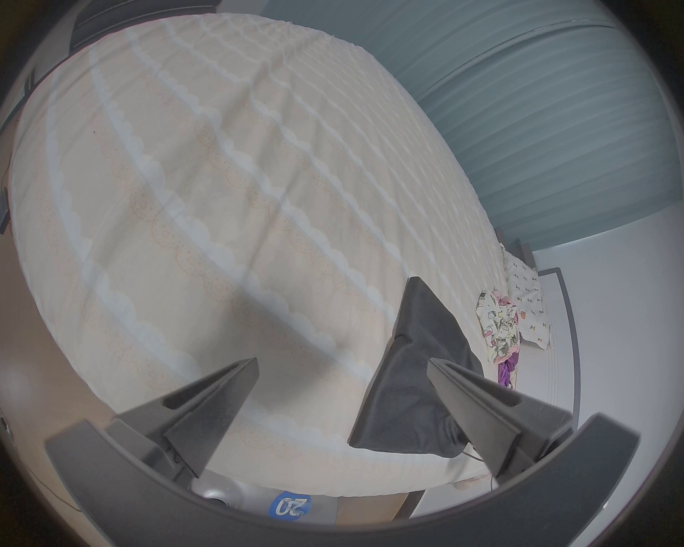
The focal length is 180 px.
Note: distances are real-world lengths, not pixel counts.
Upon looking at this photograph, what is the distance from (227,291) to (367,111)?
1.445 feet

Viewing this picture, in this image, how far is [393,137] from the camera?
359 millimetres

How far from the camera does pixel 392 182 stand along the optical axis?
11.54 inches

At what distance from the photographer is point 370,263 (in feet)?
0.703

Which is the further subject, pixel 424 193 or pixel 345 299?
pixel 424 193

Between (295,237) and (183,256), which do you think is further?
(295,237)

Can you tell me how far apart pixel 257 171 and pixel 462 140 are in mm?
1580

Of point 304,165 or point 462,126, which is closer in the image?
point 304,165

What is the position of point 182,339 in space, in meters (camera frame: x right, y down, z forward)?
(-0.104, 0.043, 0.094)

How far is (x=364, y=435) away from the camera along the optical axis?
0.486 feet

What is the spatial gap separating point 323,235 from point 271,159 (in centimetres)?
9.5

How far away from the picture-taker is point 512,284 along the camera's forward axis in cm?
93.2

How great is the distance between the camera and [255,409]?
0.110 meters

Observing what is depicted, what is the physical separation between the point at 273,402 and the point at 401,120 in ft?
2.286

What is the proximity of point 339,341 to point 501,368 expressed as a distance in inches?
33.02

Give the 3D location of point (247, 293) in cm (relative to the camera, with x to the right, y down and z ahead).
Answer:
(-7.0, 1.5, 12.8)

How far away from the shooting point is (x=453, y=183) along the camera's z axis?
603 millimetres

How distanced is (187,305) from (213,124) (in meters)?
0.169

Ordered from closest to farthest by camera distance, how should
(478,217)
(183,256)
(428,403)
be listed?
(183,256) → (428,403) → (478,217)

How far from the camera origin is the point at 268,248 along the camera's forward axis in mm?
145

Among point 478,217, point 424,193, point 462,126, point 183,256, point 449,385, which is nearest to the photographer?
point 449,385

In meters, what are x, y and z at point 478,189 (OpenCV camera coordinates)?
(1.130, -0.694, 1.222)

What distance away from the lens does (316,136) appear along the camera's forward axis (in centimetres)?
20.7
